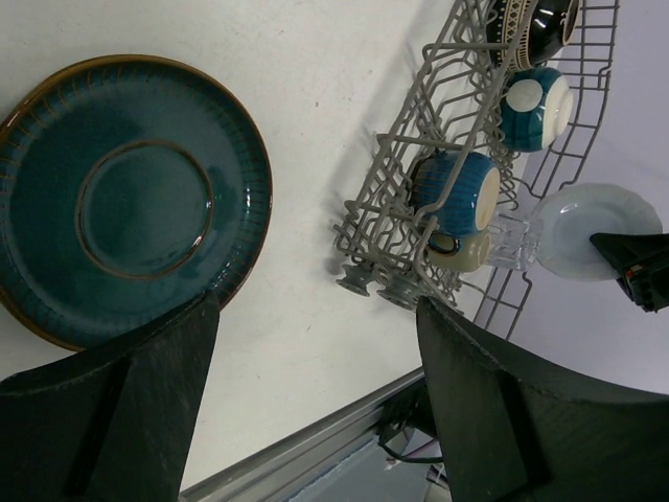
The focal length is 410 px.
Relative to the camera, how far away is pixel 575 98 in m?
0.742

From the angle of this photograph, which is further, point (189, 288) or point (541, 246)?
point (541, 246)

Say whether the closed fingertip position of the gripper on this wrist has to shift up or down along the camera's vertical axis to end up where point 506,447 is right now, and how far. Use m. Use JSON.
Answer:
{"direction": "down", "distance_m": 0.017}

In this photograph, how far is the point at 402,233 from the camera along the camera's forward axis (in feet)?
1.367

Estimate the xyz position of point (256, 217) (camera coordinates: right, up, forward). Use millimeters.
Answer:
(-46, 22, 245)

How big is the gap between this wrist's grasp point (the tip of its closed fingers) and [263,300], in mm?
150

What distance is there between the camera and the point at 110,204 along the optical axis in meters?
0.183

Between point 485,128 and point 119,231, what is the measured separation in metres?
0.466

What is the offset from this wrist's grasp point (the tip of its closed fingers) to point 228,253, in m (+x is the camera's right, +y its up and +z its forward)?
(-0.056, 0.018, 0.092)

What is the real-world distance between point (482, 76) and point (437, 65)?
12.0cm

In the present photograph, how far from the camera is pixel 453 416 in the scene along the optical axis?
10.6 centimetres

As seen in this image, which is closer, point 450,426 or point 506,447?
point 506,447

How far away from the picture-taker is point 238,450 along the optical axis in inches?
12.70

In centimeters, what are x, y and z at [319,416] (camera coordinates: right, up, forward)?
(-1.4, -16.4, 41.1)

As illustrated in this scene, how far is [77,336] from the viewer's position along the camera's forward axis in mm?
181

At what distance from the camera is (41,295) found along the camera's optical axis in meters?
0.166

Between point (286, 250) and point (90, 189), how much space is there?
143mm

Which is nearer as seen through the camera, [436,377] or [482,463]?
[482,463]

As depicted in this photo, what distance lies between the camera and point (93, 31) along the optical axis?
16.1 centimetres

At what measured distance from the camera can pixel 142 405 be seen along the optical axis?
0.301 feet

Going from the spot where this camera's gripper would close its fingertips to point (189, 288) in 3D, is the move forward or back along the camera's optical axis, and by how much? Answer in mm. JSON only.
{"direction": "forward", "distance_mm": 79}

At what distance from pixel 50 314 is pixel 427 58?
34.3 cm

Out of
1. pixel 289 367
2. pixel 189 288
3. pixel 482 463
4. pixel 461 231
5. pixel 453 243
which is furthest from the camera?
pixel 453 243

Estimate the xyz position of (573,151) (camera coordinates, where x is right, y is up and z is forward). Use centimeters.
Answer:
(44.1, 18.8, 74.4)

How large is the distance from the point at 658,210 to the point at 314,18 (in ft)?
2.306

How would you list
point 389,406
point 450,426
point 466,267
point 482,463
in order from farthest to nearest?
1. point 389,406
2. point 466,267
3. point 450,426
4. point 482,463

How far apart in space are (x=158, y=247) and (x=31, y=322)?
0.209 feet
